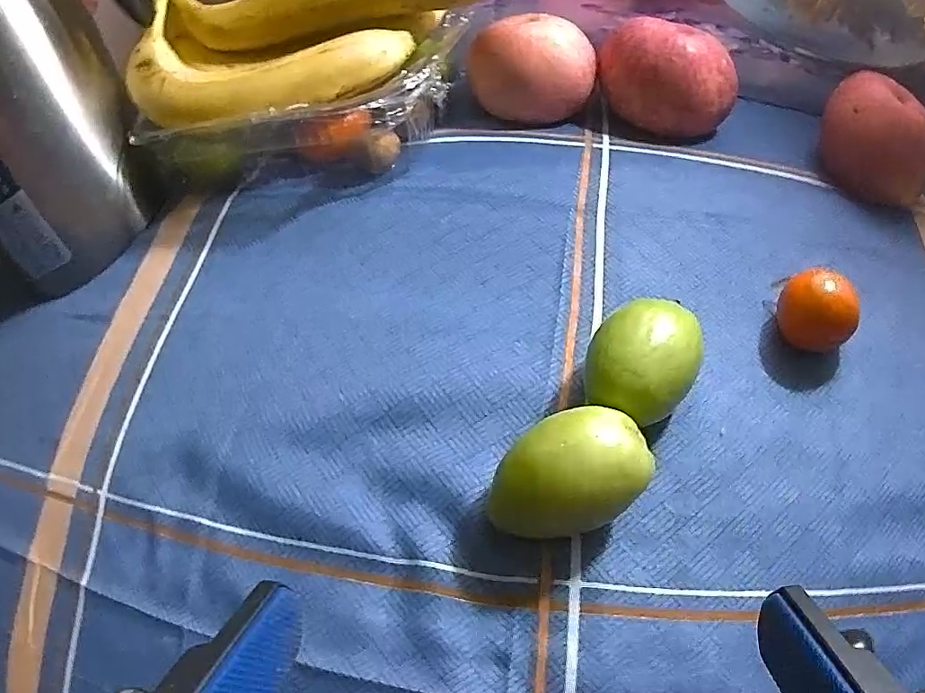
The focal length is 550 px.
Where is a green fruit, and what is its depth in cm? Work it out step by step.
Position in the image: (577, 470)
Opposite edges: (487, 515), (643, 437)
Size in the image = sqrt((643 - 487)**2 + (515 - 437)**2) = 174 px
Real size ~ 5.4 cm
Depth = focal length * real size / size in the image = 550 * 5.4 / 174 = 17.1 cm
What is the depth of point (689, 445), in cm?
19.4
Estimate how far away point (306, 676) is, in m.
0.159
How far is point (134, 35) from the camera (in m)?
0.203
